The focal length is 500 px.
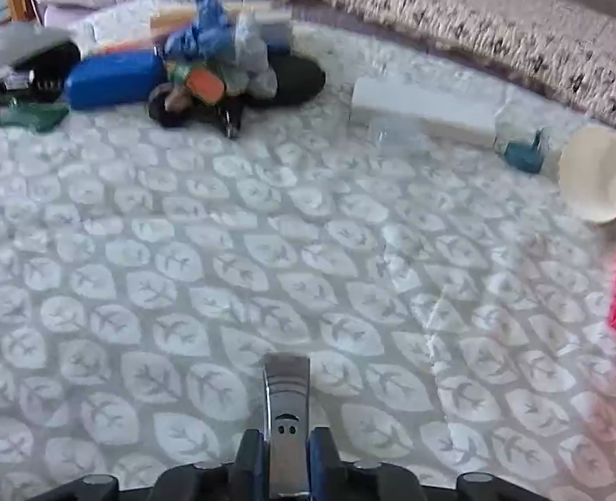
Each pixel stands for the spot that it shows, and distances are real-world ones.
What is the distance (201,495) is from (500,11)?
37.04 inches

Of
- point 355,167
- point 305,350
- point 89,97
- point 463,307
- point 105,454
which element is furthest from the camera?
point 89,97

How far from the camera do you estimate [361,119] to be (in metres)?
0.333

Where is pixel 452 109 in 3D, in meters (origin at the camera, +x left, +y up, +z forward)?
(-0.101, 0.102, 0.336)

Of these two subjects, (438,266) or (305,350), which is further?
(438,266)

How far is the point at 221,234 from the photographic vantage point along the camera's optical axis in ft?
0.813

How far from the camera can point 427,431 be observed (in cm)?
17.4

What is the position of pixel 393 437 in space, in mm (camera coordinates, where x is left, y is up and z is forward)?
(-31, -67, 172)

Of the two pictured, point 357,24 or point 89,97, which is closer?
point 89,97

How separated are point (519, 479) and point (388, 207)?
155mm

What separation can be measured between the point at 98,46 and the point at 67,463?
43.5 cm

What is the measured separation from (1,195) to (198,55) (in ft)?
0.508

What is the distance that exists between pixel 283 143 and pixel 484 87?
0.666ft

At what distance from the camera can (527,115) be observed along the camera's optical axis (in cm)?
37.3

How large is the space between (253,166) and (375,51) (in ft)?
0.734

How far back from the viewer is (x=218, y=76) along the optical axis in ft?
1.015

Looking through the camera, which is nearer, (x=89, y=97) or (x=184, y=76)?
(x=184, y=76)

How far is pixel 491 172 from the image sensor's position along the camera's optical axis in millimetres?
307

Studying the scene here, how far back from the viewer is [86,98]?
0.340m

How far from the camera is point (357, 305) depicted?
218 millimetres

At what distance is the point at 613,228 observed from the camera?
27.7cm

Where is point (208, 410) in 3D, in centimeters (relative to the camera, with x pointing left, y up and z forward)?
(3.6, -5.8, 17.5)

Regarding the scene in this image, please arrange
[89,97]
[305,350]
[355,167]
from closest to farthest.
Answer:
[305,350] < [355,167] < [89,97]
